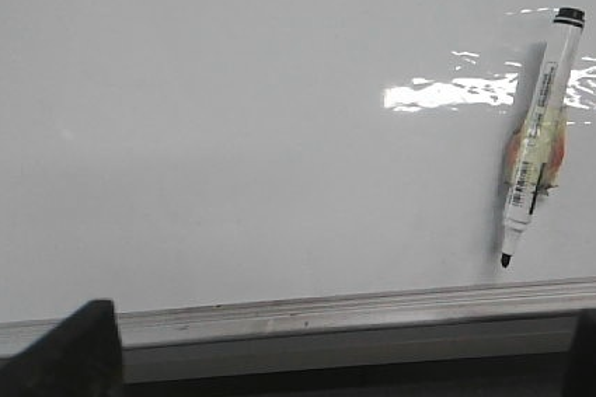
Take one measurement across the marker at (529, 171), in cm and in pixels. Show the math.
Real span: about 13.5 cm
Opposite edges: (501, 265), (578, 11)
Span in pixels = sqrt((578 - 501)^2 + (265 - 11)^2) = 265 px
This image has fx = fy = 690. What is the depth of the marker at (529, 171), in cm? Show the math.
Distance from the camera = focal length * real span / span in pixels = 690 * 13.5 / 265 = 35.2 cm
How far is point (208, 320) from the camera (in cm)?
37.7
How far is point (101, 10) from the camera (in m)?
0.374
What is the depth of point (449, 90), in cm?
37.7
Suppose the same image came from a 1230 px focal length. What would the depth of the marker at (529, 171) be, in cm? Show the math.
Distance from the camera = focal length * real span / span in pixels = 1230 * 13.5 / 265 = 62.7 cm
